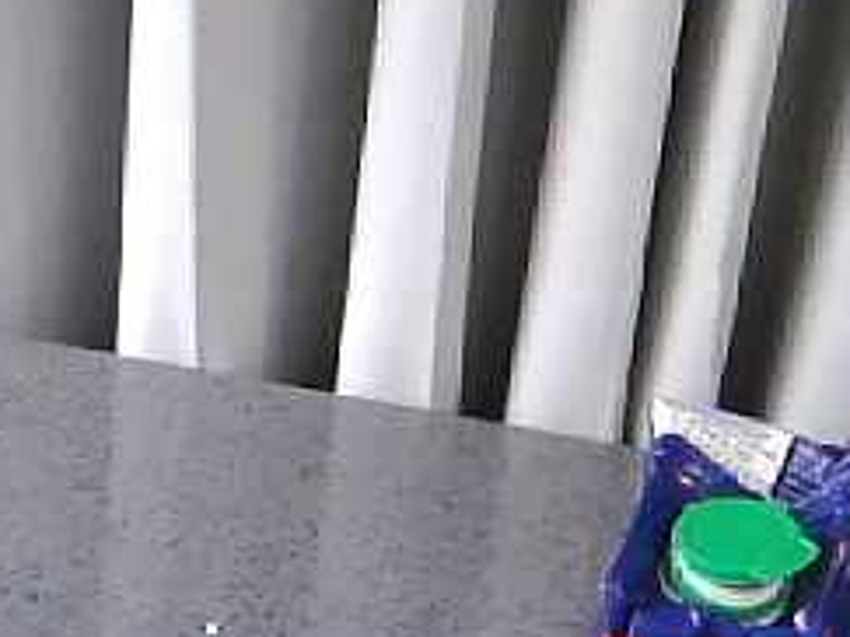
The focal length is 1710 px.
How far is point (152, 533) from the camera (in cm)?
70.5
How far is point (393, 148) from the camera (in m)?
0.79
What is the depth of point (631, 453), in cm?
83.4
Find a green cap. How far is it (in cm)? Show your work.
Position in the image: (739, 551)
Endpoints: (671, 536), (796, 569)
Size in pixels = sqrt((796 - 671)^2 + (569 - 536)^2) = 129 px
Actual size ≈ 3.1 cm
Distance = focal length * actual size / size in pixels = 1710 * 3.1 / 129 = 41.1 cm
